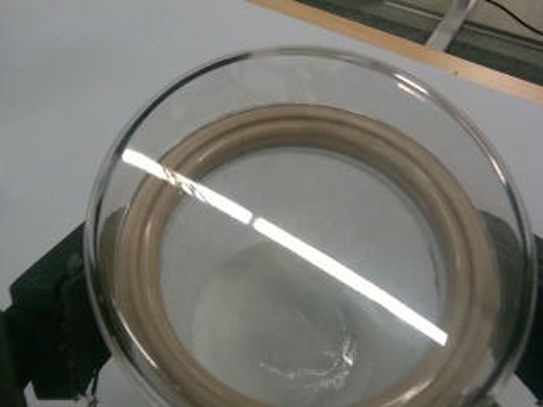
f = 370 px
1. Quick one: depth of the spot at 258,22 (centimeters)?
28.5 cm
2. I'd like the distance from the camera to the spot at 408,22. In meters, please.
1.366 m
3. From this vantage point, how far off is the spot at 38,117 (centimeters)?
22.9 cm
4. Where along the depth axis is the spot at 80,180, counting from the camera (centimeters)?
20.5 cm
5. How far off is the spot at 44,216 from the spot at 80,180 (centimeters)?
2.7 cm
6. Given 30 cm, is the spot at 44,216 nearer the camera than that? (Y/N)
Y
